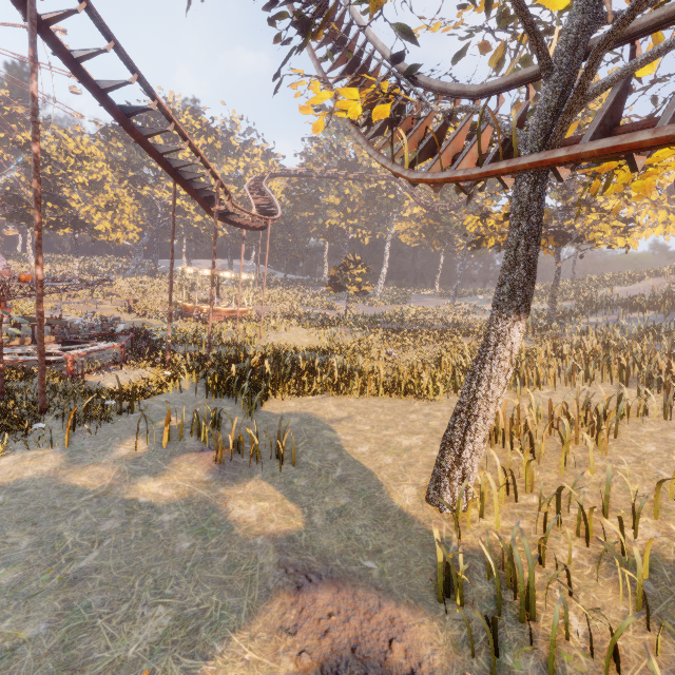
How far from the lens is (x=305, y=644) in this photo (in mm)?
4340

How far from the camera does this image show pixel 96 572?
5.14 m

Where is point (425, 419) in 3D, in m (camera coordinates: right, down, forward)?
(2.95, 2.74, 11.30)

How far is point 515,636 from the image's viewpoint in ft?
14.2

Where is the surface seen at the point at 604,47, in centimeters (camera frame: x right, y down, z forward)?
(315, -341, 397)

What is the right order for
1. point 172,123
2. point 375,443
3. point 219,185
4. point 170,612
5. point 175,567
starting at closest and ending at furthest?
point 170,612 < point 175,567 < point 375,443 < point 172,123 < point 219,185

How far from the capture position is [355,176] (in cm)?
6072

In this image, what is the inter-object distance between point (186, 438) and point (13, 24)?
68.5 m

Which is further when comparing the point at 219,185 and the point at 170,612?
the point at 219,185

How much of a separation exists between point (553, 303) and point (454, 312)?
1503 cm

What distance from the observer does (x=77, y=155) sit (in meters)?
39.9

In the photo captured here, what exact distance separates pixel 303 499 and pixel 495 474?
4.49m

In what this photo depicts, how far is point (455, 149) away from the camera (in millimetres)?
8148

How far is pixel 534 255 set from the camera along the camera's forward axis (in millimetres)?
5738

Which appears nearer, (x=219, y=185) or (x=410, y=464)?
(x=410, y=464)

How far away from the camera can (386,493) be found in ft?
24.5

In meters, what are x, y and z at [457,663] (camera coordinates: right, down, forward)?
(1.45, 3.94, 4.07)

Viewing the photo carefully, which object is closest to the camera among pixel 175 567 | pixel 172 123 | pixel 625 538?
pixel 175 567

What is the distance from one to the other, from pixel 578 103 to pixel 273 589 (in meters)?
8.20

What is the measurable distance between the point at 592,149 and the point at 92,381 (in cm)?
1921

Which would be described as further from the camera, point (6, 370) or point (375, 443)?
point (6, 370)

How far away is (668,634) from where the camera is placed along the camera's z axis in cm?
417

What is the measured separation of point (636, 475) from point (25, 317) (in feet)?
95.2
